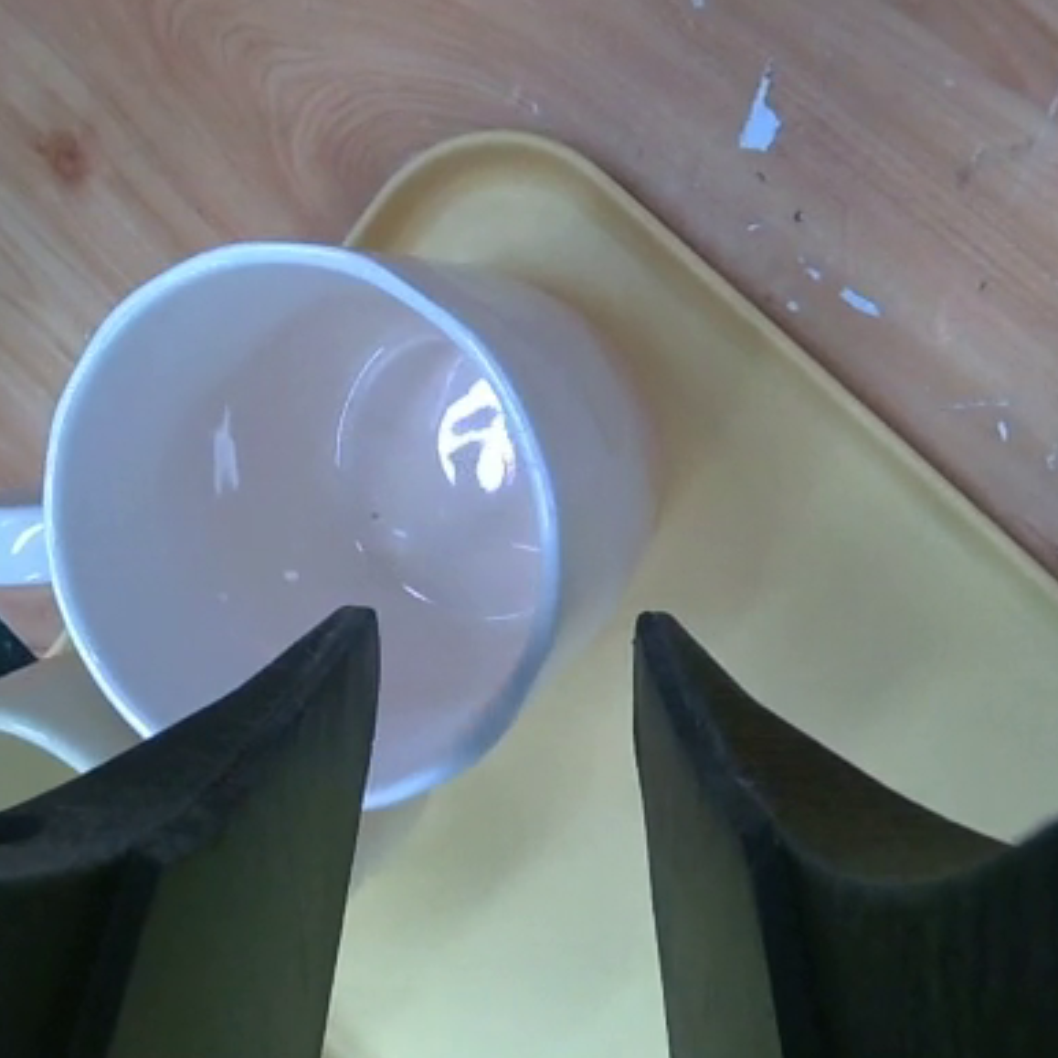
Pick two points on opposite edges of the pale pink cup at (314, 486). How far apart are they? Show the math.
Real size ≈ 8.5 cm
Edges: (120, 308), (533, 686)
Size in the image = √((533 - 120)² + (686 - 308)²) = 560 px
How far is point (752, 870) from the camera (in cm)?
6.4
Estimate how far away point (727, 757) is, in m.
0.092
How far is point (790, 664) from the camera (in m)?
0.229
